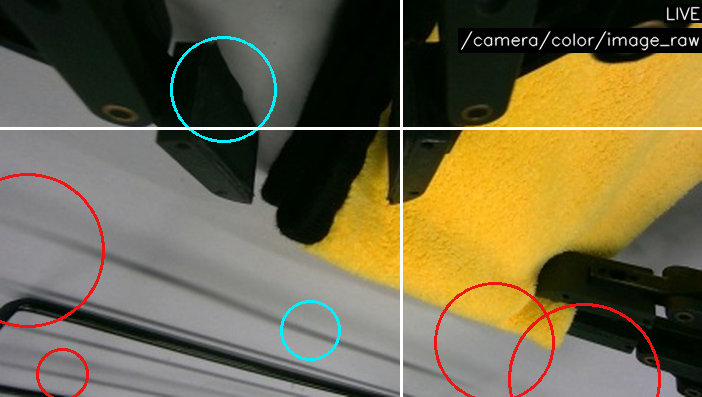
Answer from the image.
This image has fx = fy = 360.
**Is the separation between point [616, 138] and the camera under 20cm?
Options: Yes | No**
Yes

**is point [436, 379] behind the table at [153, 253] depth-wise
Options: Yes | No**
Yes

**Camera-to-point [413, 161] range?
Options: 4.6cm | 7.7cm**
7.7cm

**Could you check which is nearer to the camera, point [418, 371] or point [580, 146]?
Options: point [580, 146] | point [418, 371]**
point [580, 146]

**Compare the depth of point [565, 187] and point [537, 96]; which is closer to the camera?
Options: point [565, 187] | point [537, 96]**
point [537, 96]

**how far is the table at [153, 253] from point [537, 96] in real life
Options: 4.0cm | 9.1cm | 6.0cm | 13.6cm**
13.6cm

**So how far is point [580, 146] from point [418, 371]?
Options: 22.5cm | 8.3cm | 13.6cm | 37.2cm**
13.6cm

